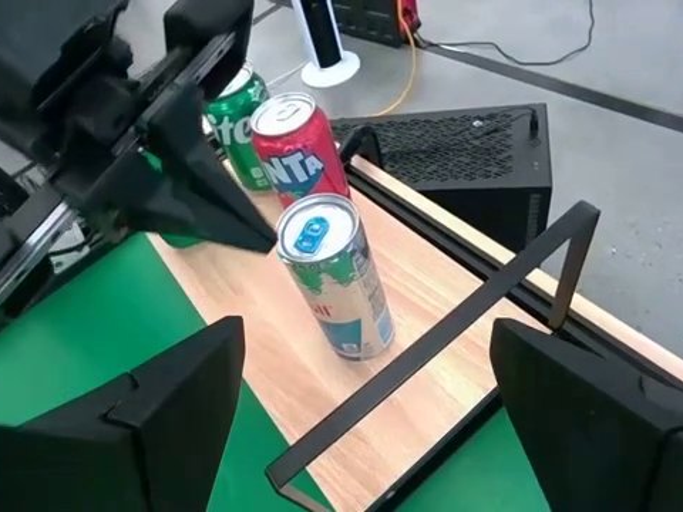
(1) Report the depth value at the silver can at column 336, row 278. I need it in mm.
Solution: 271 mm.
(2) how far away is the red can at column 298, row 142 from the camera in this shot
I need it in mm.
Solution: 360 mm.
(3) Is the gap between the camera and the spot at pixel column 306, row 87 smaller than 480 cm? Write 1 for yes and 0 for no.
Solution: 1
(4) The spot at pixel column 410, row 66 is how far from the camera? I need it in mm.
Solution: 2190 mm.
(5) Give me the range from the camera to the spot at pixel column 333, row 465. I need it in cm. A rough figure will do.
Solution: 32 cm.
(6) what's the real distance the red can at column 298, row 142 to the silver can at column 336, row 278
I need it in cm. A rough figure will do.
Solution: 14 cm.
